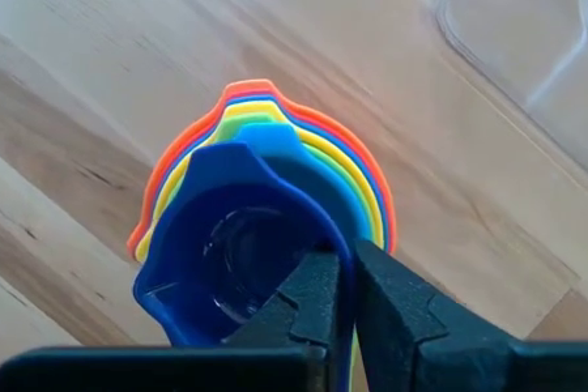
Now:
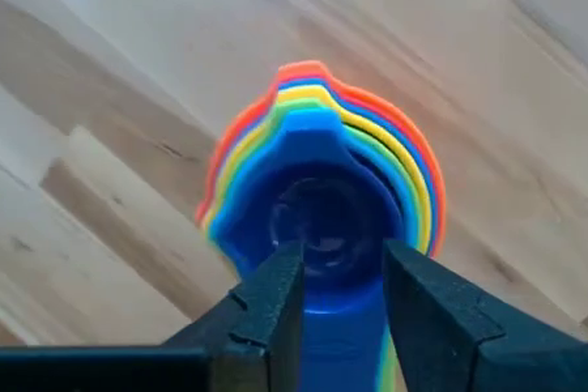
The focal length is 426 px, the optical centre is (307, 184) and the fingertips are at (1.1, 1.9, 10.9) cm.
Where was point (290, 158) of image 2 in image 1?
[238, 175]
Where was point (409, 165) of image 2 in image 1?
[361, 181]
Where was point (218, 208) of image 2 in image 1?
[155, 233]
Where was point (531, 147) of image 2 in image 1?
[464, 174]
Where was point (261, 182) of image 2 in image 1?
[204, 200]
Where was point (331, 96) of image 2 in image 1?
[282, 113]
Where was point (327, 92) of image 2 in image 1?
[278, 108]
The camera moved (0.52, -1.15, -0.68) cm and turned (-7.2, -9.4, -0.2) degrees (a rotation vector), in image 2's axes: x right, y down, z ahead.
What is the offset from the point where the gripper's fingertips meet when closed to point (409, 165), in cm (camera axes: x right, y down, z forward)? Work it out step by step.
Match in image 1: (361, 181)
Lens distortion: small
Without the rotation = (361, 181) rotated by (7.2, 9.4, 0.2) degrees = (435, 126)
Disparity in y = 126 − 165 = -39 px
Pixels from centre = 126 − 184 = -58 px
Depth = (focal length × move down − pixels from centre × move ahead) / disparity = (426 × (-1.15) − (-58) × (-0.68)) / (-39) = (-489.9 − 39.44) / (-39) = -529.34 / (-39) = 13.6 cm
Right of the camera = (x − centre x) × depth / focal length = (409 − 307) × 13.6 / 426 = 3.3 cm
Down from the camera = (y − centre y) × depth / focal length = (165 − 184) × 13.6 / 426 = -0.6 cm
Offset = (right, down, depth) − fingertips = (3.3, -0.6, 13.6) − (1.1, 1.9, 10.9) = (2.2, -2.5, 2.7) cm
Between the fingers? no
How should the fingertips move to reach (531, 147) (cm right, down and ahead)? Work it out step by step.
Match in image 1: (464, 174)
Lens distortion: small
Without the rotation = (464, 174) rotated by (7.2, 9.4, 0.2) degrees = (552, 118)
Disparity in y = 118 − 147 = -29 px
Pixels from centre = 118 − 184 = -66 px
Depth = (focal length × move down − pixels from centre × move ahead) / disparity = (426 × (-1.15) − (-66) × (-0.68)) / (-29) = (-489.9 − 44.88) / (-29) = -534.78 / (-29) = 18.4 cm
Right of the camera = (x − centre x) × depth / focal length = (531 − 307) × 18.4 / 426 = 9.7 cm
Down from the camera = (y − centre y) × depth / focal length = (147 − 184) × 18.4 / 426 = -1.6 cm
Offset = (right, down, depth) − fingertips = (9.7, -1.6, 18.4) − (1.1, 1.9, 10.9) = (8.6, -3.5, 7.5) cm
Between the fingers? no
